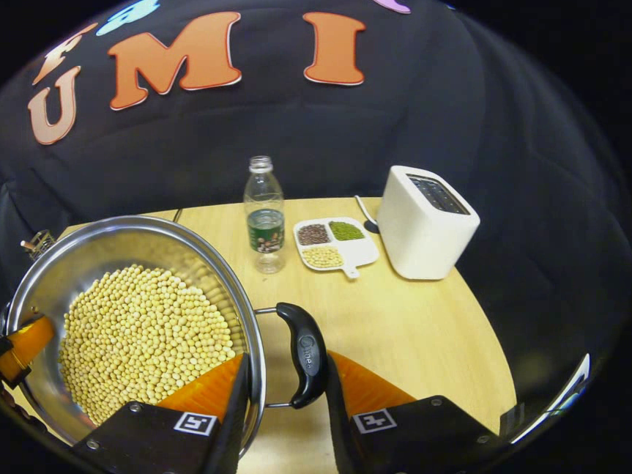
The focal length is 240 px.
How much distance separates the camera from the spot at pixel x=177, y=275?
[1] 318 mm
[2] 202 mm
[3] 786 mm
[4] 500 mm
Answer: [2] 202 mm
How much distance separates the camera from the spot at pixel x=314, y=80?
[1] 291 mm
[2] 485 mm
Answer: [2] 485 mm
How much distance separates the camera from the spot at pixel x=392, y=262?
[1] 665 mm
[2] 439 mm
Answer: [2] 439 mm
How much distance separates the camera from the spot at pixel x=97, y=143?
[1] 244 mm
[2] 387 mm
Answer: [2] 387 mm
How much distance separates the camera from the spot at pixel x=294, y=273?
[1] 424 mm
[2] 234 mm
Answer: [1] 424 mm
